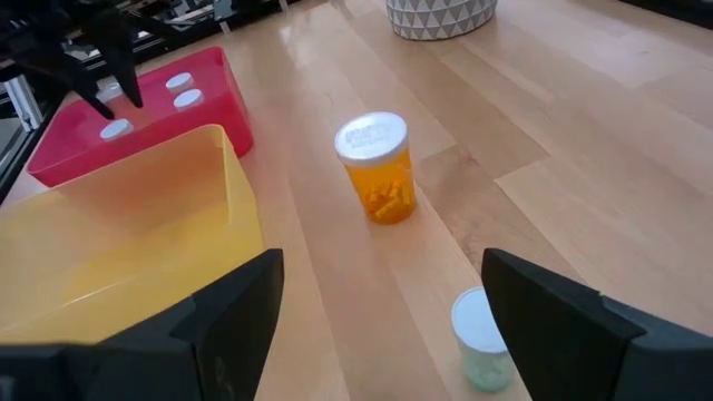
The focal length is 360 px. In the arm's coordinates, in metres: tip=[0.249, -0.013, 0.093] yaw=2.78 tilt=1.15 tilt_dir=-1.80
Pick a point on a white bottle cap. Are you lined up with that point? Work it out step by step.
White bottle cap: at (189, 99)
Where the gripper would land if lowered straight down: (431, 373)
Gap right in the picture ≈ -0.176 m
Gap up in the picture ≈ 0.225 m
Picture right, in the arm's axes = (cos(yaw), sin(yaw)) = (cos(2.78), sin(2.78)) = (-0.935, 0.354)
Picture up, in the arm's axes = (-sin(yaw), cos(yaw)) = (-0.354, -0.935)
Move = gap right · picture right + gap up · picture up = -0.176 · (-0.935, 0.354) + 0.225 · (-0.354, -0.935) = (0.085, -0.273) m
Target = tip + move = (0.249, -0.013) + (0.085, -0.273) = (0.334, -0.286) m
Distance to move = √(0.085² + (-0.273)²) = 0.286 m
Lined up (within 0.02 m)? 0.286 ≥ 0.02, so no
